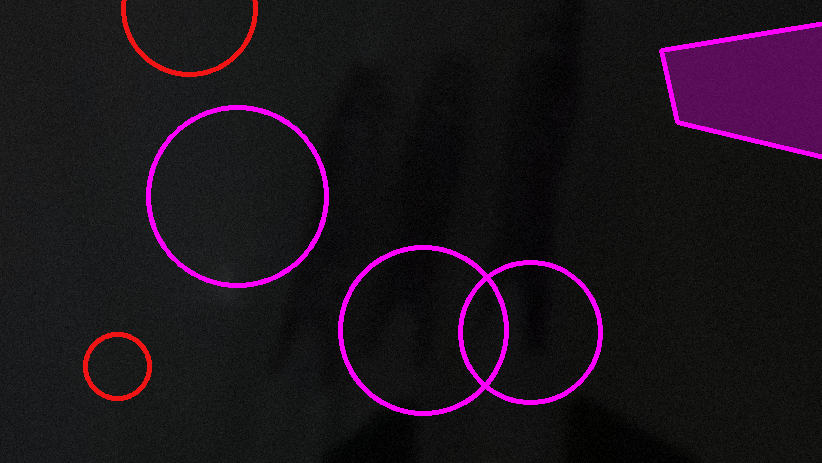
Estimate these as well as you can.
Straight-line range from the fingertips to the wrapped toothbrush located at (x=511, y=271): 0.031 m.
